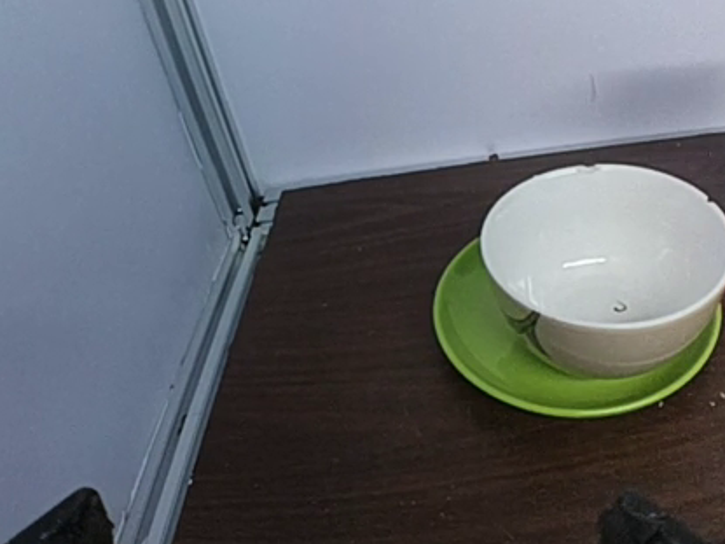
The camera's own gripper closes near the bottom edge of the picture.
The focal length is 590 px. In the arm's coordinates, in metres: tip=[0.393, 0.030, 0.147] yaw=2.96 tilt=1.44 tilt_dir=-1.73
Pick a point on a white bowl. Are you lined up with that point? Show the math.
White bowl: pixel (612, 252)
Going straight down, the gripper lands: below the picture
Error right in the picture: about 0.118 m
Error up in the picture: about 0.189 m
Picture right, in the arm's axes = (cos(yaw), sin(yaw)) = (cos(2.96), sin(2.96)) = (-0.984, 0.181)
Picture up, in the arm's axes = (-sin(yaw), cos(yaw)) = (-0.181, -0.984)
Move = error right * picture right + error up * picture up = 0.118 * (-0.984, 0.181) + 0.189 * (-0.181, -0.984) = (-0.150, -0.165) m
New position = tip + move = (0.393, 0.030) + (-0.150, -0.165) = (0.243, -0.135) m
Distance to move = sqrt((-0.150)^2 + (-0.165)^2) = 0.223 m
Lined up (within 0.02 m)? 0.223 >= 0.02, so no
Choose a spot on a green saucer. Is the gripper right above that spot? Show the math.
Green saucer: pixel (488, 350)
Going straight down, the gripper lands: below the picture
Error right in the picture: about 0.041 m
Error up in the picture: about 0.157 m
Picture right, in the arm's axes = (cos(yaw), sin(yaw)) = (cos(2.96), sin(2.96)) = (-0.984, 0.181)
Picture up, in the arm's axes = (-sin(yaw), cos(yaw)) = (-0.181, -0.984)
Move = error right * picture right + error up * picture up = 0.041 * (-0.984, 0.181) + 0.157 * (-0.181, -0.984) = (-0.069, -0.147) m
New position = tip + move = (0.393, 0.030) + (-0.069, -0.147) = (0.324, -0.117) m
Distance to move = sqrt((-0.069)^2 + (-0.147)^2) = 0.162 m
Lined up (within 0.02 m)? 0.162 >= 0.02, so no
